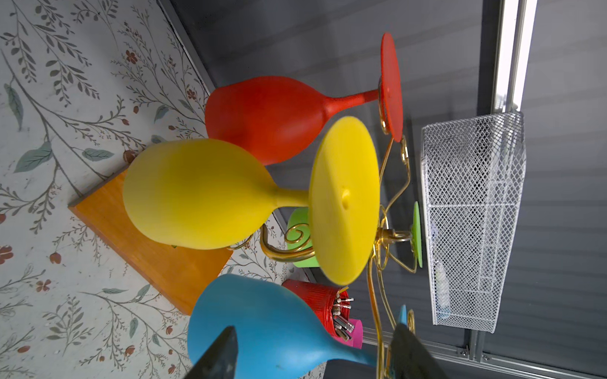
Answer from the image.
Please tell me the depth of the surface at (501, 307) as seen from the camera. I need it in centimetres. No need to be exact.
Roughly 58 centimetres.
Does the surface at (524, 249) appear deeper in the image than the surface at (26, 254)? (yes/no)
yes
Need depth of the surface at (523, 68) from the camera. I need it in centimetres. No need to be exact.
Roughly 29 centimetres.
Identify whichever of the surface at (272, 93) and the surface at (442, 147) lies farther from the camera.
The surface at (442, 147) is the more distant one.
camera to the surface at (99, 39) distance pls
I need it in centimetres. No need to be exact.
Maybe 33 centimetres.
